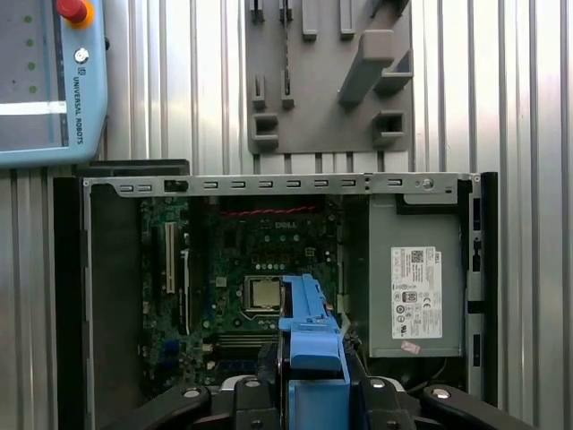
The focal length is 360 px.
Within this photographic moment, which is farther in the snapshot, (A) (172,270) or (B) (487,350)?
(A) (172,270)

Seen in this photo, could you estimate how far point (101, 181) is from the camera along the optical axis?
287 millimetres

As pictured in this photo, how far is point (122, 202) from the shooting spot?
0.385m

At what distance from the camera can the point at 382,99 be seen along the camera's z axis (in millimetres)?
446

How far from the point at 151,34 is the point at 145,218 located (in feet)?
0.775

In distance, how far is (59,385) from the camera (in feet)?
0.939

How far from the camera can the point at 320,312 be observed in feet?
0.583

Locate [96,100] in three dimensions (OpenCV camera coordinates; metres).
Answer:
(-0.222, -0.140, 0.413)

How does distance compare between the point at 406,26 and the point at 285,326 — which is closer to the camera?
the point at 285,326

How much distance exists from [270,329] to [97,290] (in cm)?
21.2

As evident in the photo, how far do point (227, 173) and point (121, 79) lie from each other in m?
0.184

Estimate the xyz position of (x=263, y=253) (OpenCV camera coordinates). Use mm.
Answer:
(-27, 41, 440)

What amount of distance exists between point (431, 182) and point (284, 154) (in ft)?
0.691

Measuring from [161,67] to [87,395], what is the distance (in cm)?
37.7

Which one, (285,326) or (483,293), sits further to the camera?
(483,293)

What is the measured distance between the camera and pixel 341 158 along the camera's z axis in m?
0.451

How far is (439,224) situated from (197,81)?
0.338m

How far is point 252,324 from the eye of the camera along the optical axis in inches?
17.34

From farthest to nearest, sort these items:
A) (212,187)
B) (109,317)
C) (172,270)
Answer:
(172,270), (109,317), (212,187)

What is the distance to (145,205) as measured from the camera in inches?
17.29

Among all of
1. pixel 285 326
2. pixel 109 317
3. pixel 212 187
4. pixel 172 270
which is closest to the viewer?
pixel 285 326

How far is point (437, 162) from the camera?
452 millimetres

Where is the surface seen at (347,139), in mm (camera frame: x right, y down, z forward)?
(79, -102, 447)
